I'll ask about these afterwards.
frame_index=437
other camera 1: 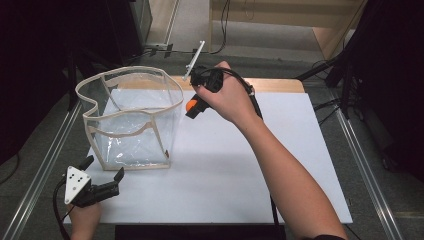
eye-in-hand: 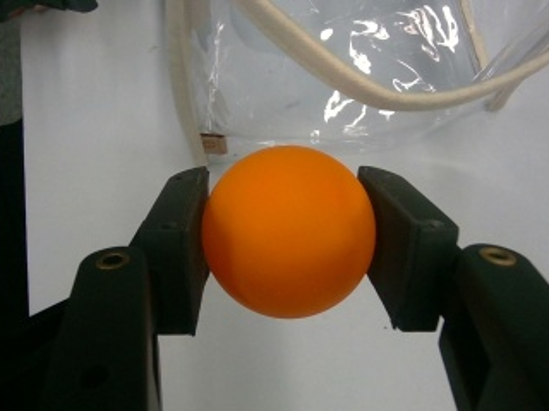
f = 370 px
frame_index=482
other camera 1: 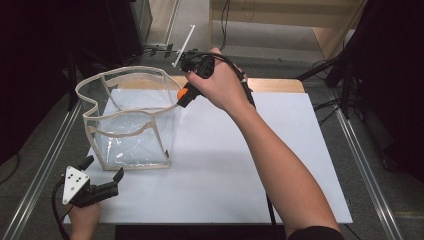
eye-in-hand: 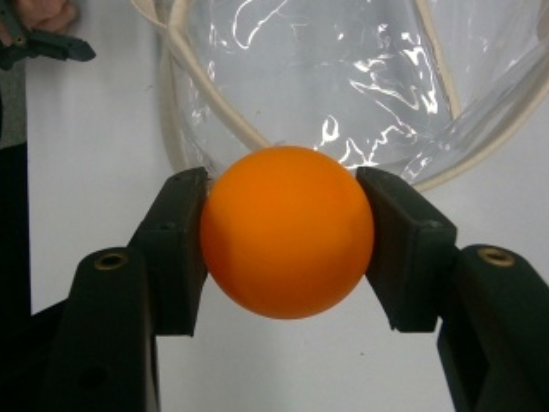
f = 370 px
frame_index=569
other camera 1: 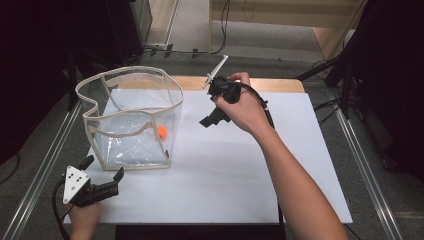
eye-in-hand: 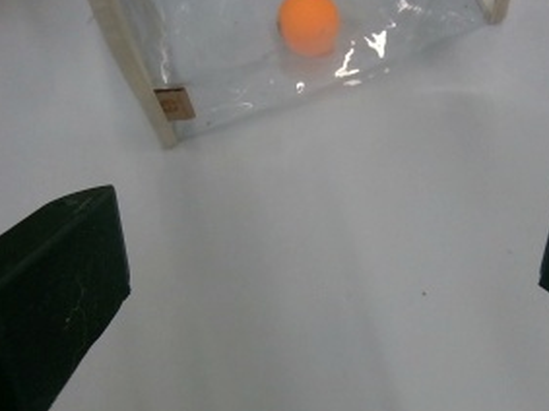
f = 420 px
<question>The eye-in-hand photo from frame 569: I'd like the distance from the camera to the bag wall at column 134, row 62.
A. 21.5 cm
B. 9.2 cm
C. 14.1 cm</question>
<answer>A.</answer>
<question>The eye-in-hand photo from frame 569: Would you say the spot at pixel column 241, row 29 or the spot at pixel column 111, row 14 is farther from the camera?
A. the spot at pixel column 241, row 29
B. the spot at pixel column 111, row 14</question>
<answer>A.</answer>
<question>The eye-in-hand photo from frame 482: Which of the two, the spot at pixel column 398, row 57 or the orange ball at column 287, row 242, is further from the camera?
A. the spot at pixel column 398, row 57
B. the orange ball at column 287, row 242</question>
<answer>A.</answer>
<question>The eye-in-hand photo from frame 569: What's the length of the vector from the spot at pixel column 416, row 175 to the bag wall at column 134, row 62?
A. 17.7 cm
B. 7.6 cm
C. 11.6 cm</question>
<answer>A.</answer>
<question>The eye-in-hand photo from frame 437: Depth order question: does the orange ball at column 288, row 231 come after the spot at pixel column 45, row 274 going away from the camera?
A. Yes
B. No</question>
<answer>B.</answer>
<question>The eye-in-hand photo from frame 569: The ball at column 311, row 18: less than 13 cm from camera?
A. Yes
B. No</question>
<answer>B.</answer>
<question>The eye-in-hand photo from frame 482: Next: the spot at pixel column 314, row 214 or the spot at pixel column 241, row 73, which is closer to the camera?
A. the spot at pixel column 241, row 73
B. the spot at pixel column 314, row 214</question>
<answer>B.</answer>
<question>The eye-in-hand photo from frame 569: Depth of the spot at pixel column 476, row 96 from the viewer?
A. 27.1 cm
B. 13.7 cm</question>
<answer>A.</answer>
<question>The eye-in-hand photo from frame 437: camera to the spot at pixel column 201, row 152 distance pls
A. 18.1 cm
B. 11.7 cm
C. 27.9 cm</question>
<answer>C.</answer>
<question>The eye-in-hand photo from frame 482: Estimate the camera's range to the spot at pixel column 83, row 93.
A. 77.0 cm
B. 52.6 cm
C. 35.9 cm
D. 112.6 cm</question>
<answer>C.</answer>
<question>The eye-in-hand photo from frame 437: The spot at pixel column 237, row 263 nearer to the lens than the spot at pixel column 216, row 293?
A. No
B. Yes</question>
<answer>B.</answer>
